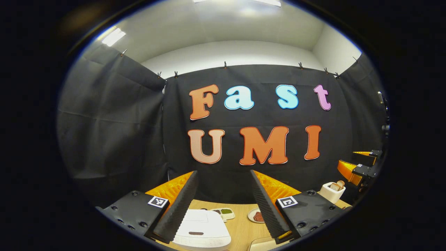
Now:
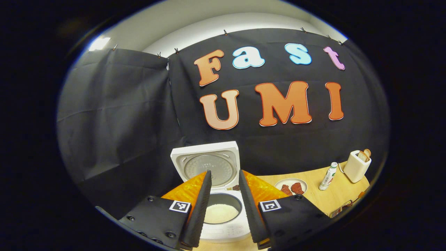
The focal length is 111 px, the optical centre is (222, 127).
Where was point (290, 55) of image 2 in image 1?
[279, 98]
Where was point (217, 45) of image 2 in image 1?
[214, 78]
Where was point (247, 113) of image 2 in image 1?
[229, 152]
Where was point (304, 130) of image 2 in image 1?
[279, 169]
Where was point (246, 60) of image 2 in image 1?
[237, 100]
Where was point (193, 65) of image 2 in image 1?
[188, 96]
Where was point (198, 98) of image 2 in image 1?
[186, 131]
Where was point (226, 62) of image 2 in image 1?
[218, 99]
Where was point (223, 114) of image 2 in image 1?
[208, 150]
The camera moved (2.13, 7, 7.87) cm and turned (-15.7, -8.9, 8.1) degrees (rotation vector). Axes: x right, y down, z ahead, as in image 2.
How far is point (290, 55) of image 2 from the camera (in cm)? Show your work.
In image 1: (279, 98)
Lens distortion: too large to triangulate
Depth ≈ 48.9 cm
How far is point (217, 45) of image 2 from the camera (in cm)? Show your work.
In image 1: (214, 78)
Lens distortion: too large to triangulate
Depth ≈ 69.3 cm
